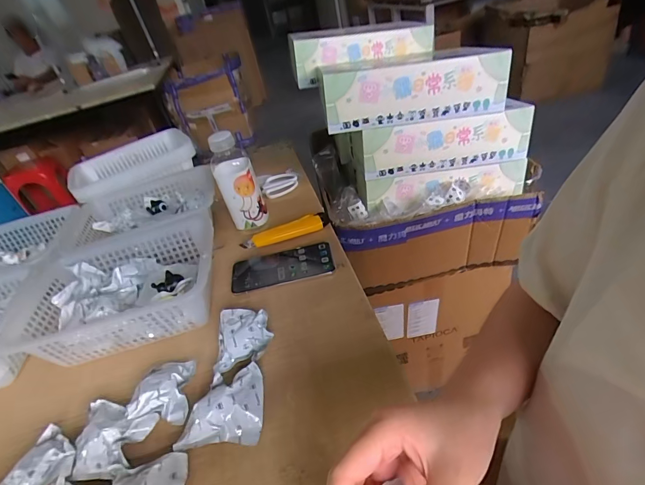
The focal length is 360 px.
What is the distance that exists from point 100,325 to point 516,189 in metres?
0.739

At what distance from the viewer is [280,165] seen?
3.403 feet

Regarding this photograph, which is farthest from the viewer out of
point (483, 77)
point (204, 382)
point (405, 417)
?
point (483, 77)

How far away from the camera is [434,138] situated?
25.34 inches

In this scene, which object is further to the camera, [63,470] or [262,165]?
[262,165]

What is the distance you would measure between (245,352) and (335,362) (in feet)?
0.365

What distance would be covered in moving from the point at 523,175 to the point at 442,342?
499 mm

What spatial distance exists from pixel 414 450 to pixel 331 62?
30.70 inches

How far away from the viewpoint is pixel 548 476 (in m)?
0.274

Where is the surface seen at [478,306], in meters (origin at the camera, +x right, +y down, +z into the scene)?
(0.397, 0.164, 0.904)

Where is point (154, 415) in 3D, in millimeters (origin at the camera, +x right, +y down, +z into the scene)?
(-186, 191, 391)

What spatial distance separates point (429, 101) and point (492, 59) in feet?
0.383

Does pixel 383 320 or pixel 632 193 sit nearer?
pixel 632 193

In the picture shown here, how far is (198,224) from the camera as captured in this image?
58.2 cm

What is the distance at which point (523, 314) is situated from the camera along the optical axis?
1.075 ft

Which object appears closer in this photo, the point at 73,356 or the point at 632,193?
the point at 632,193

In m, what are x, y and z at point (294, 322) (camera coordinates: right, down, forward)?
(-0.038, 0.107, 0.477)

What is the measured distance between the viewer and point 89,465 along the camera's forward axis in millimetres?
359

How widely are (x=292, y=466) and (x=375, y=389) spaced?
4.47 inches

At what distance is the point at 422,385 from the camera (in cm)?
109.1

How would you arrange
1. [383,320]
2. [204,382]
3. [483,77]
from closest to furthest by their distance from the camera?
[204,382]
[483,77]
[383,320]

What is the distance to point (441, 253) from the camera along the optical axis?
0.753m

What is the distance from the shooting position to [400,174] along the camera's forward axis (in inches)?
26.68
